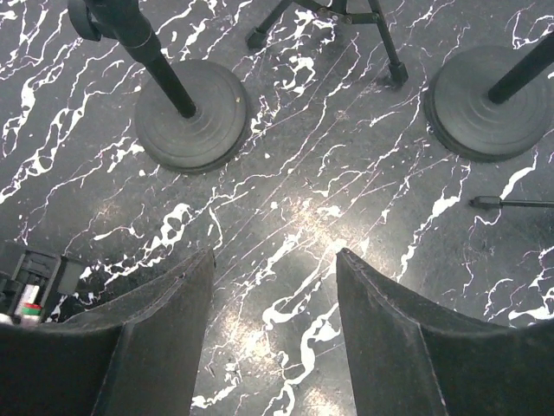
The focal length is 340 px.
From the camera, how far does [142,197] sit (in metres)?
0.334

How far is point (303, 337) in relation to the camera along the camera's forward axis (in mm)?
303

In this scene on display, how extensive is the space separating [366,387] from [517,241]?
0.277 meters

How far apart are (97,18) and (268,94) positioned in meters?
0.185

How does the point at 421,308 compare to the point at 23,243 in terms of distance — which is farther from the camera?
the point at 23,243

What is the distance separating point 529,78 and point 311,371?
0.296m

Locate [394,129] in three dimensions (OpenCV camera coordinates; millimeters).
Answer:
(112, -78, 323)

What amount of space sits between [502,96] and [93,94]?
15.48 inches

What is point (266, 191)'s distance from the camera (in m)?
0.325

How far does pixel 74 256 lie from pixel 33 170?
0.102 meters

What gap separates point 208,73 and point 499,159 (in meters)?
0.286

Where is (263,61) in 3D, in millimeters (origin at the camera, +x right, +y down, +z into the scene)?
(-14, -152, 344)

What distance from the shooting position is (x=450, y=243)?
0.999 ft

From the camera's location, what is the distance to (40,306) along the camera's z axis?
0.207 metres

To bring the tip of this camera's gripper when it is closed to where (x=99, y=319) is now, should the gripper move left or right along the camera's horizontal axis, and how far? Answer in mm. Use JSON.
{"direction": "left", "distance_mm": 37}

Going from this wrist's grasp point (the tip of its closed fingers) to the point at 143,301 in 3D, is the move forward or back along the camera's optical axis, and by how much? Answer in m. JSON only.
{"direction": "back", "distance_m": 0.061}

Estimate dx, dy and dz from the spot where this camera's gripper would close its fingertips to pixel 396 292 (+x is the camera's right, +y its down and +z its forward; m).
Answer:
(0.035, 0.003, -0.054)

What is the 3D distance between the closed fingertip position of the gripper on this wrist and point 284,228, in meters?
0.169

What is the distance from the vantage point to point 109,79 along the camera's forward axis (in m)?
0.355

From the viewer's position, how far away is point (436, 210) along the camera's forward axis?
31.0 centimetres

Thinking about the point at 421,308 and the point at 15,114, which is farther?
the point at 15,114

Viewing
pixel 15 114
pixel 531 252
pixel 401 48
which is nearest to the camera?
pixel 531 252

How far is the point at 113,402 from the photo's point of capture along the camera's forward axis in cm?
6.4

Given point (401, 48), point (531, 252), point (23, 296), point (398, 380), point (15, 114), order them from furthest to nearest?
point (15, 114) > point (401, 48) > point (531, 252) > point (23, 296) > point (398, 380)

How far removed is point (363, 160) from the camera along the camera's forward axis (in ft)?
1.055

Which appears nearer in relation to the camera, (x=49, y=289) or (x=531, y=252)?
(x=49, y=289)

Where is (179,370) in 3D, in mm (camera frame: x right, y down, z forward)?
(-29, 46, 99)
